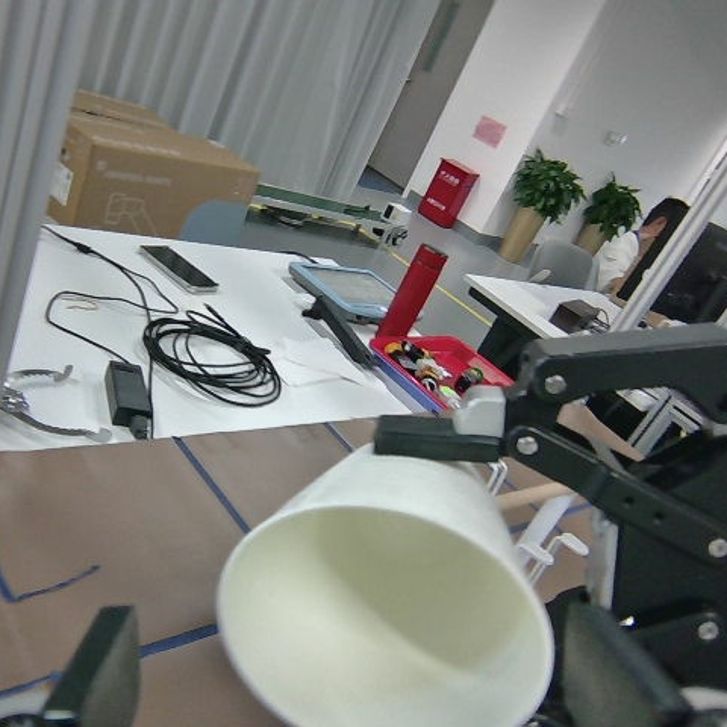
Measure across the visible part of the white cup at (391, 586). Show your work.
True span: about 8.2 cm
Endpoints: (220, 586), (529, 586)
Span in pixels = 529 - 220 = 309 px
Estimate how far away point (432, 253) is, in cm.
139.8
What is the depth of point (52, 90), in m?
0.46
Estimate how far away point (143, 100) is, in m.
3.71
